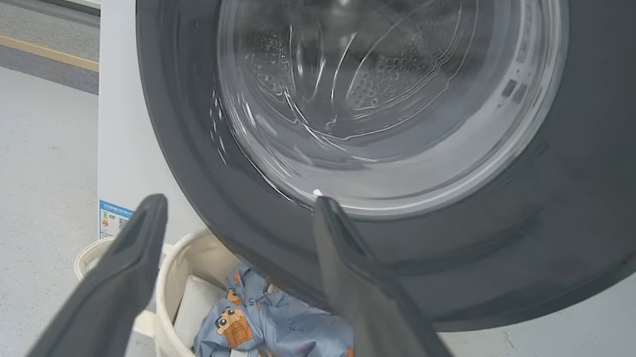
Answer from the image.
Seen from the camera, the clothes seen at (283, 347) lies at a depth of 42.4 cm.
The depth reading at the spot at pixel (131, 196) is 54.0 cm.
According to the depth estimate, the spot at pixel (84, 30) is 121.1 cm from the camera.
